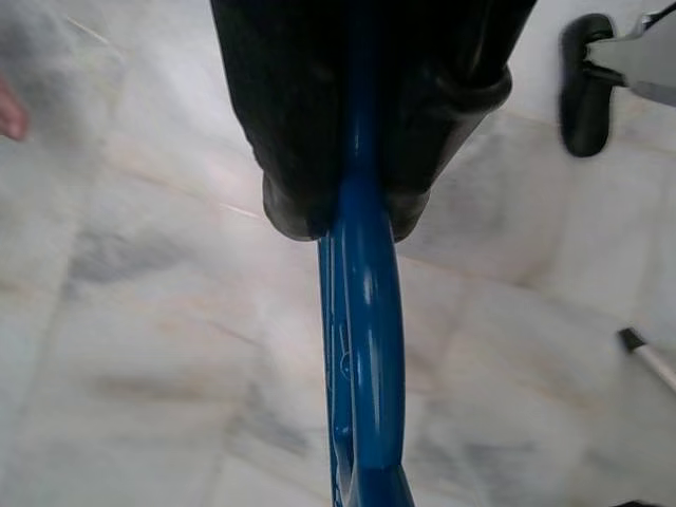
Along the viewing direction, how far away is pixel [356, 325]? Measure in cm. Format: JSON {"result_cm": 6.9}
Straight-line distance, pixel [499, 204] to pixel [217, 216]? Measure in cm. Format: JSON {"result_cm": 41.4}
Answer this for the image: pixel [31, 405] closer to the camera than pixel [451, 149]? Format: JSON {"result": false}
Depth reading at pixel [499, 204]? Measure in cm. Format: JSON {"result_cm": 62.1}
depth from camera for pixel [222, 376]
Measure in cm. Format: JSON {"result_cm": 65.1}
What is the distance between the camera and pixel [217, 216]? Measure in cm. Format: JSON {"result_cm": 62.4}
